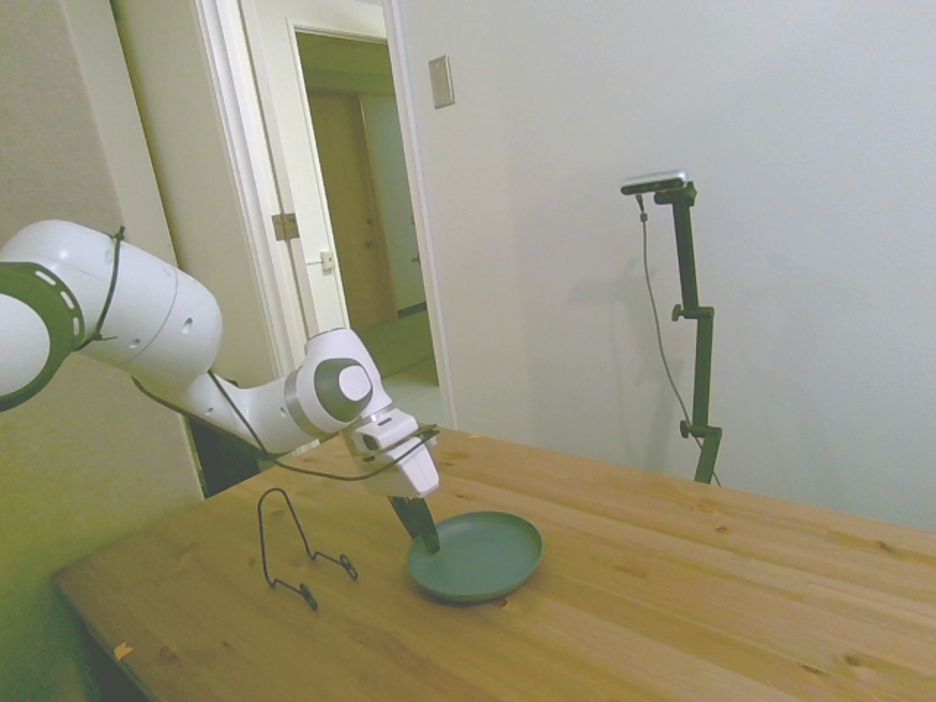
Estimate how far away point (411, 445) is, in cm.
76.8
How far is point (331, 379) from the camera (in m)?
0.711
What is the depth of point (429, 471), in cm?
76.5
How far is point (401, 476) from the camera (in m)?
0.777
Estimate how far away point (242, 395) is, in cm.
73.8
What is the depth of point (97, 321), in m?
0.477
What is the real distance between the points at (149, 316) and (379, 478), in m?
0.437
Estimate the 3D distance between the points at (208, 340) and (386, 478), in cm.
35.9
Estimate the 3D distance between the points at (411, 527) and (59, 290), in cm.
57.7
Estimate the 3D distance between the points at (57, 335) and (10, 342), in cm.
3.4
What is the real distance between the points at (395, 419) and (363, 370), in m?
0.083
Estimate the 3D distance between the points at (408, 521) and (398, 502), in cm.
3.3
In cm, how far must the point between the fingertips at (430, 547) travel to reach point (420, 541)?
2.2
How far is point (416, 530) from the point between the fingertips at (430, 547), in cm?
3.4
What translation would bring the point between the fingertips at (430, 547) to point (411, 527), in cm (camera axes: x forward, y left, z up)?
1.1, 2.9, 2.7
